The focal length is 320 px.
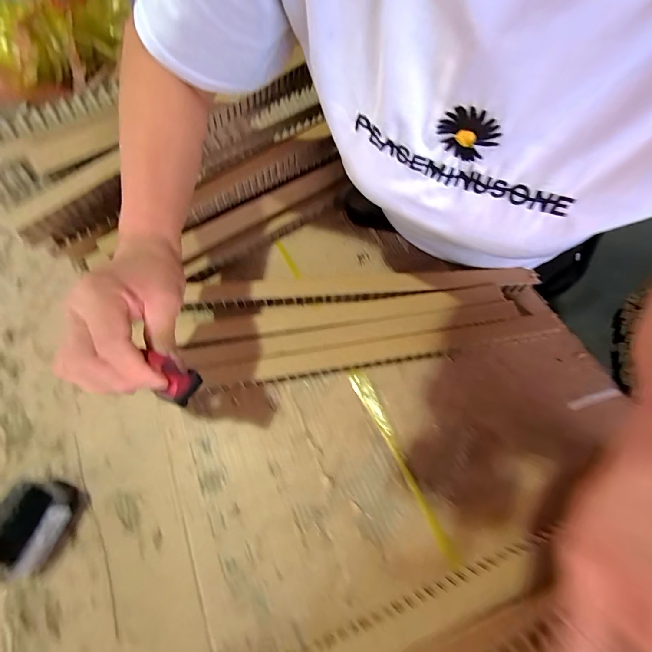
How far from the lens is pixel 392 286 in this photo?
43.0 centimetres

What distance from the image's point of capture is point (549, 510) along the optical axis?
335mm

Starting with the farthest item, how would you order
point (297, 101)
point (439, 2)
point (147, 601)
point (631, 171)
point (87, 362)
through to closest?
point (297, 101), point (147, 601), point (87, 362), point (631, 171), point (439, 2)

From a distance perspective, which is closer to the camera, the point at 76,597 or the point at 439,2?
the point at 439,2

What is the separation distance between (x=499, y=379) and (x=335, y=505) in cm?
24.7

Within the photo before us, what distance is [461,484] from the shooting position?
1.118 ft

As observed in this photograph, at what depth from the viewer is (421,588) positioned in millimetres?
299

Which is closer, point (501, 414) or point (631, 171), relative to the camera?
point (631, 171)

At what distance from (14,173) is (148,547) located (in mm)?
460

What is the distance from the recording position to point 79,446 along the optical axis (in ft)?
1.18

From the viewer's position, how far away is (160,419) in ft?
1.22

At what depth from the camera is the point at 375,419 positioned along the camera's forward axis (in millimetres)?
373

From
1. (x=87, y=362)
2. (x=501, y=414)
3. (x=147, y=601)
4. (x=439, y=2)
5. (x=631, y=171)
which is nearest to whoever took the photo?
(x=439, y=2)

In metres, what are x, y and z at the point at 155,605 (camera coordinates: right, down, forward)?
(-0.161, 0.263, 0.298)

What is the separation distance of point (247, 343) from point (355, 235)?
0.785ft

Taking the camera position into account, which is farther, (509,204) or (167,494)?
(167,494)

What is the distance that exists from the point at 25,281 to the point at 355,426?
502 millimetres

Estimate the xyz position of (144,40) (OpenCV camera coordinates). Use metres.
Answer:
(-0.159, -0.250, 0.278)

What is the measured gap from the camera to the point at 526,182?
22.1 cm

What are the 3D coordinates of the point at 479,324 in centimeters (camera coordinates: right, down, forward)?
(19.2, -0.1, 39.6)

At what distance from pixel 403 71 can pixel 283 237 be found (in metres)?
0.30

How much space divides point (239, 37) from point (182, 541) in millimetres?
460

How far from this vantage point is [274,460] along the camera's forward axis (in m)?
0.36
